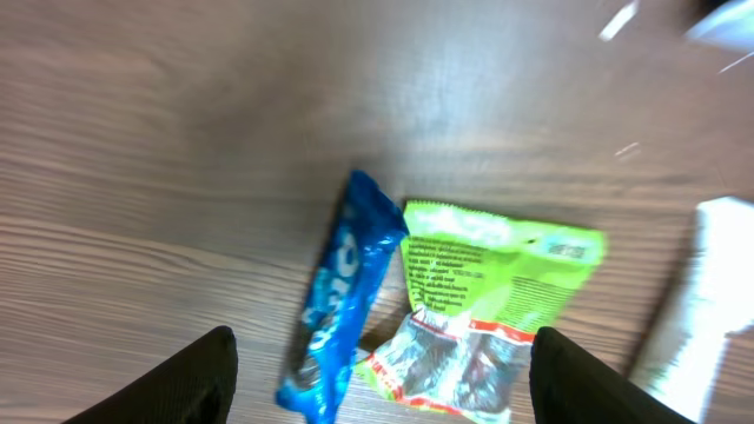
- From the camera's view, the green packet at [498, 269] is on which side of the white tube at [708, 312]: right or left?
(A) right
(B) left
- (B) left
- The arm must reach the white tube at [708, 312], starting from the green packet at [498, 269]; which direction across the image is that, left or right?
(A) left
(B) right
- (B) right
